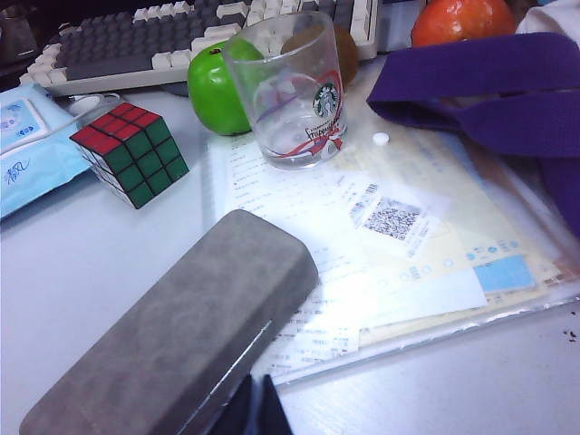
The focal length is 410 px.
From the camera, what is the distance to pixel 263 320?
8.29 inches

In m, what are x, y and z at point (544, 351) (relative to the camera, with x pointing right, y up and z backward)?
(0.120, -0.065, -0.199)

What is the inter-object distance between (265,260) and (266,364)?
0.055 m

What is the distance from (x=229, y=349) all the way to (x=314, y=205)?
0.410ft

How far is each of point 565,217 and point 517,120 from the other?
5.9 centimetres

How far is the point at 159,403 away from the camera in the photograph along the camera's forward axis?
0.603ft

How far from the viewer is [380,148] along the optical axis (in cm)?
31.4

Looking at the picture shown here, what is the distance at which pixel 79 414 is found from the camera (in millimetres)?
189

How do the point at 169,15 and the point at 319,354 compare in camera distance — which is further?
the point at 169,15

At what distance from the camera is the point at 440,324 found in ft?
0.704

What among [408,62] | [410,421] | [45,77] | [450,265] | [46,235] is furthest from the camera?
[45,77]

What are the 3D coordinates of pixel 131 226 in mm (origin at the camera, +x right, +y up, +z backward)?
(-131, -8, -330)

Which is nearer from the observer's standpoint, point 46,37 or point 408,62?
point 408,62

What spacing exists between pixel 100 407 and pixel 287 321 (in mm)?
99

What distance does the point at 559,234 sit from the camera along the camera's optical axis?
23.2 centimetres

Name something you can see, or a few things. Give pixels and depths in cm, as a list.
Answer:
- paper sheet (408, 246): 24.8 cm

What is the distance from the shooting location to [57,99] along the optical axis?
1.670ft

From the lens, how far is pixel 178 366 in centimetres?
19.3
